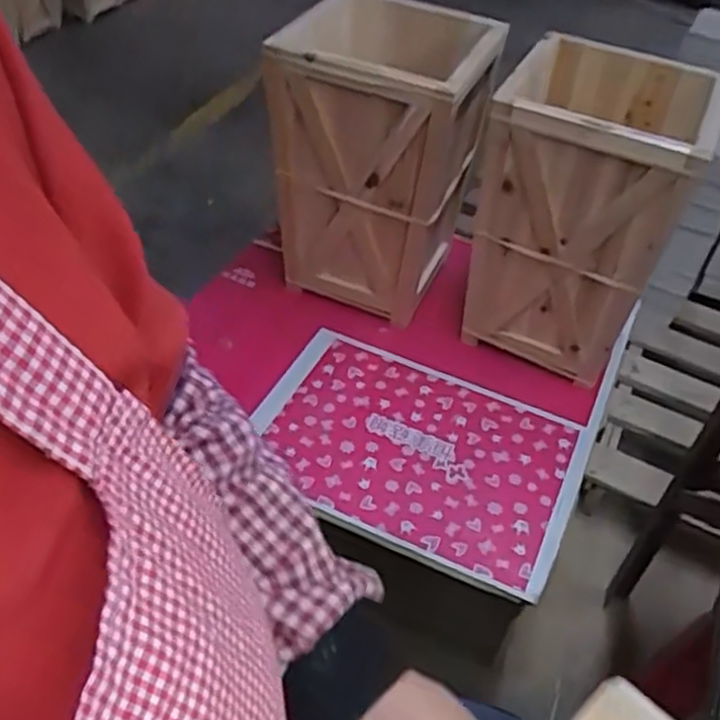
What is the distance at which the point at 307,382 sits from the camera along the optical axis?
1.024 meters

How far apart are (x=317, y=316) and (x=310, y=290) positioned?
0.043m

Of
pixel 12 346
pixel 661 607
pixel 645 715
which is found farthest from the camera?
pixel 661 607

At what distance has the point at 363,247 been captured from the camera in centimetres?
104.3

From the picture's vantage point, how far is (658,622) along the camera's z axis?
122.9 centimetres

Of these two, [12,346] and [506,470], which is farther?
[506,470]

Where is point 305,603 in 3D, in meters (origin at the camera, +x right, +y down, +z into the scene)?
(-0.027, 0.121, 0.369)

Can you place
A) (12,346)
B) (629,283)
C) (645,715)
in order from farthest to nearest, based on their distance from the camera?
(629,283), (645,715), (12,346)

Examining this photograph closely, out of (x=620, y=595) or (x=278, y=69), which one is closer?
(x=278, y=69)

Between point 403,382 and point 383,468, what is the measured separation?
158 millimetres

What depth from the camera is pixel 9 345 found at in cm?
19.9

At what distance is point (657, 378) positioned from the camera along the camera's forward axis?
5.118 ft

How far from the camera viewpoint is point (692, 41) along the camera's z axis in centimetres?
162.5

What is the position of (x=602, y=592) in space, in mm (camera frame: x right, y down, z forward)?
(429, 410, 1301)

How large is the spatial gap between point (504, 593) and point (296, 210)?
0.587 m

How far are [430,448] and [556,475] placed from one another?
0.164 metres

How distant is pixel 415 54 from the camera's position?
3.422 ft

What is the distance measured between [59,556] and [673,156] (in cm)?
75.7

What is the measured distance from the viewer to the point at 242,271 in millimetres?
1196

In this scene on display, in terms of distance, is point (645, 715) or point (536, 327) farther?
point (536, 327)

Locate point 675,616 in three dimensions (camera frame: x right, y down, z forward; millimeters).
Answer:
(524, 427, 1221)

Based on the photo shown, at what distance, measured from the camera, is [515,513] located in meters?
0.898
